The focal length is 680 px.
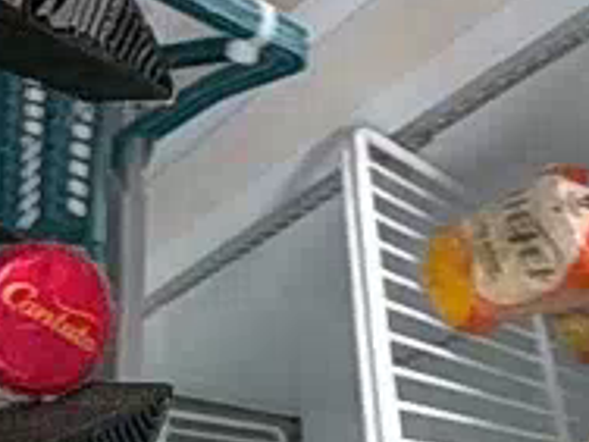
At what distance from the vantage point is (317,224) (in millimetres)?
490

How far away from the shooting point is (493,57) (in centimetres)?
35.8

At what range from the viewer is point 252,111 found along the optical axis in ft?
1.29

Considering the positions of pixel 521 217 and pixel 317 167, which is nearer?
pixel 521 217

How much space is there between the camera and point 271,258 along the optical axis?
1.738 ft

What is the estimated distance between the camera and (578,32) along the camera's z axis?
343 millimetres

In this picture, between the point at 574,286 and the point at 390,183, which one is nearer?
the point at 574,286

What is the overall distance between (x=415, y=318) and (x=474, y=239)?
0.05 meters

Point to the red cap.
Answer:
(42, 315)

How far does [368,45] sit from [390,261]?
11.4cm

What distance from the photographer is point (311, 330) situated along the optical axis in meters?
0.65

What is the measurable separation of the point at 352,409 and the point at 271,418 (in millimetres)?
108

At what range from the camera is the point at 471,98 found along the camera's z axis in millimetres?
384

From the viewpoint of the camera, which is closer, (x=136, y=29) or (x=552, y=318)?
(x=136, y=29)

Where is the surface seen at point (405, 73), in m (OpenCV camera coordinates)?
(0.062, -0.081, 0.369)

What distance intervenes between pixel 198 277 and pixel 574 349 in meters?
0.29

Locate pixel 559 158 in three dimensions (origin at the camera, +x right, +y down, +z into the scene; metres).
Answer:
(0.174, -0.042, 0.428)

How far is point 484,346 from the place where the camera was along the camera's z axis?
383mm
